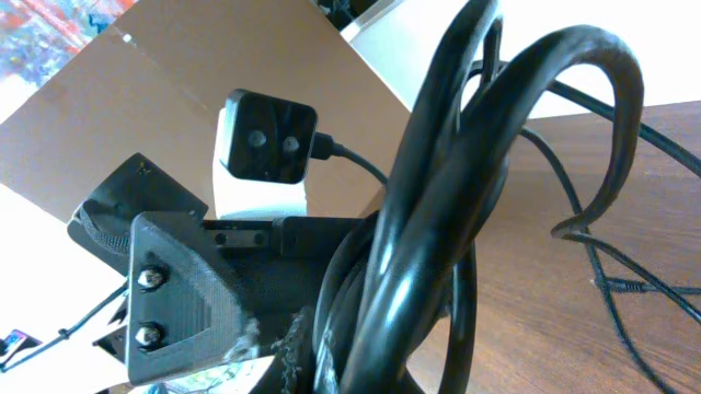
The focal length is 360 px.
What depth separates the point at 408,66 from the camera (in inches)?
37.12

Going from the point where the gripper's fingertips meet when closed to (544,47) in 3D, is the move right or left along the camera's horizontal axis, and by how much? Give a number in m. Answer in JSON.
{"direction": "right", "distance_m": 0.036}

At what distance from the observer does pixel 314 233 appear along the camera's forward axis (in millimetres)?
190

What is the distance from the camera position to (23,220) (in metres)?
0.738

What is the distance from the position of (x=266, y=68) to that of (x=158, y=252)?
888 millimetres

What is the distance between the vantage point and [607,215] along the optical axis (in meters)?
0.508

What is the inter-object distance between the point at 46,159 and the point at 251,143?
81.5 cm

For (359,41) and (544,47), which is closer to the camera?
(544,47)

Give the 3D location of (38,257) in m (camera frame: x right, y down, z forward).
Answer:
(-0.662, 0.132, 0.755)

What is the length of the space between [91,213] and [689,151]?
68.4 centimetres

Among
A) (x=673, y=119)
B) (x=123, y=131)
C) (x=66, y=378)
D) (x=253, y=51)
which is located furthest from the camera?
(x=253, y=51)

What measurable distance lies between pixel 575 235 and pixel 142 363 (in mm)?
572

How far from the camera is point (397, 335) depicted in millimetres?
55

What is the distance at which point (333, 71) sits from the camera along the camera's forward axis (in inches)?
39.44

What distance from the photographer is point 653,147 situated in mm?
528

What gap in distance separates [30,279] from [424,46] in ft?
3.338

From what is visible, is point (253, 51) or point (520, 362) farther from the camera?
point (253, 51)

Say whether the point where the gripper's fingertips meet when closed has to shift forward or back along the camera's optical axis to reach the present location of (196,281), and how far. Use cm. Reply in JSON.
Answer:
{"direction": "forward", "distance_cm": 2.0}

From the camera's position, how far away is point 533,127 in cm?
76.0

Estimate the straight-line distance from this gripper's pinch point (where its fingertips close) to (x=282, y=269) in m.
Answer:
0.091

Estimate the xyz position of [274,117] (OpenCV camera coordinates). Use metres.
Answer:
(-0.036, -0.039, 0.177)

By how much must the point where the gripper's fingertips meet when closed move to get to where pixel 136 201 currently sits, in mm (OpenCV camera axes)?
(-127, -32, 119)

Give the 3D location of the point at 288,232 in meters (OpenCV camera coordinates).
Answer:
(-0.030, 0.018, 0.181)

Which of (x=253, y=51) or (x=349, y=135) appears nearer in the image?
(x=253, y=51)

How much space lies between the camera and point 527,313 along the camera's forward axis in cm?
49.7

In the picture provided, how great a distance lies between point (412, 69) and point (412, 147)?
0.948 metres

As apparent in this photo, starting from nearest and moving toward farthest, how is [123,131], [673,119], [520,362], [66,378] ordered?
1. [66,378]
2. [520,362]
3. [673,119]
4. [123,131]
